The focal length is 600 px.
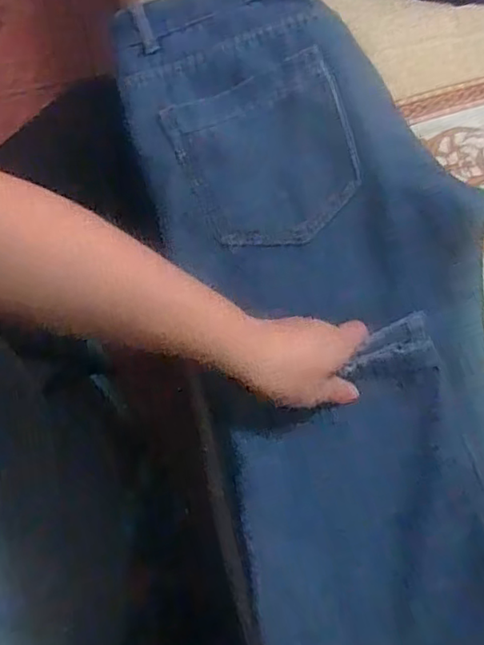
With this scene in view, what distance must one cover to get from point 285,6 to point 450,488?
43.7 cm

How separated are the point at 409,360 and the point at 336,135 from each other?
0.20 metres

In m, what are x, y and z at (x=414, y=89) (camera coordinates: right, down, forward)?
(0.168, -0.228, 0.541)

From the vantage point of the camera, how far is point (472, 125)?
53.7cm

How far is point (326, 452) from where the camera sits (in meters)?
0.48

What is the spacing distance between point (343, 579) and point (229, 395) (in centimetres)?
14.9

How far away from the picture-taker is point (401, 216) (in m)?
0.50

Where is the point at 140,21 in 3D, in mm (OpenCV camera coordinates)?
(-98, -292, 527)

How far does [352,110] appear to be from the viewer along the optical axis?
50.3 centimetres

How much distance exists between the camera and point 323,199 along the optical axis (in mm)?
500

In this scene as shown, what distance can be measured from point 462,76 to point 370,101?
120 millimetres

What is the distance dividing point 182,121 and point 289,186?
115 mm

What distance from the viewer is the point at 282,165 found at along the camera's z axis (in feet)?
1.65

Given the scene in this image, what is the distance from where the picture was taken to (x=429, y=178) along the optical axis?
493 mm

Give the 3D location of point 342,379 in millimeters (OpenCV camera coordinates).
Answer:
(76, 36, 473)

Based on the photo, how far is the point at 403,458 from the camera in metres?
0.49

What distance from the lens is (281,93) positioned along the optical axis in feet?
1.68

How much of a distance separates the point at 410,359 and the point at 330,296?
0.08 meters
